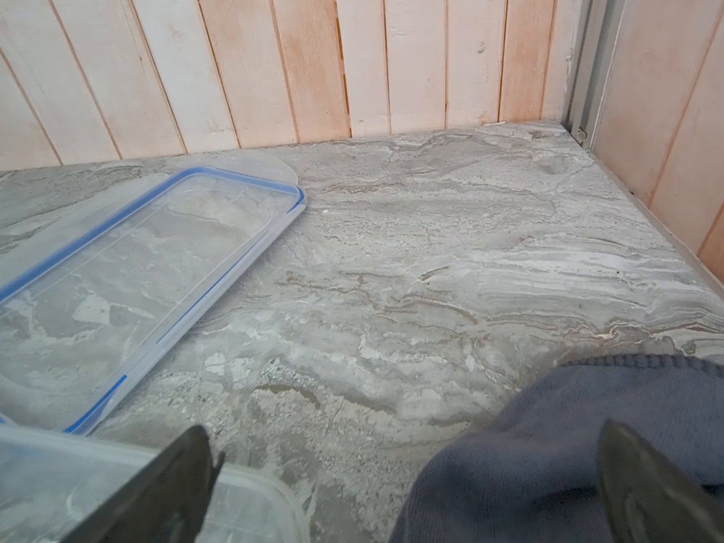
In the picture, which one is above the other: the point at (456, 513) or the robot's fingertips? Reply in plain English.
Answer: The robot's fingertips appear above the point at (456, 513) in the picture.
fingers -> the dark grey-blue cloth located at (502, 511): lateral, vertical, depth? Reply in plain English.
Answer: 1.2 inches right, 2.2 inches down and 0.7 inches forward in the gripper frame.
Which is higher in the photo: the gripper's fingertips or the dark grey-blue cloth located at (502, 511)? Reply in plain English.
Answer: In the photo, the gripper's fingertips appear higher than the dark grey-blue cloth located at (502, 511).
